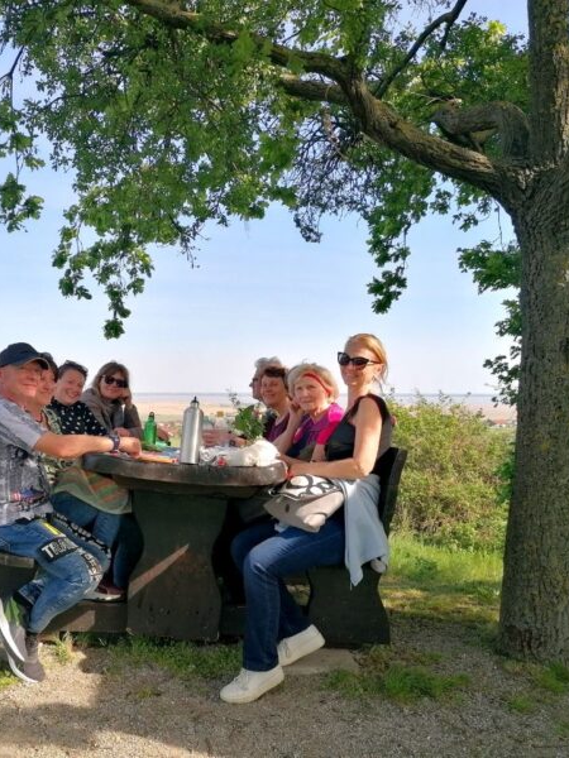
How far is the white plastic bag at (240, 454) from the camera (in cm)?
341.2
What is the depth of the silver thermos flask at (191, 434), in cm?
354.1
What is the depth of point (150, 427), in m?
4.730
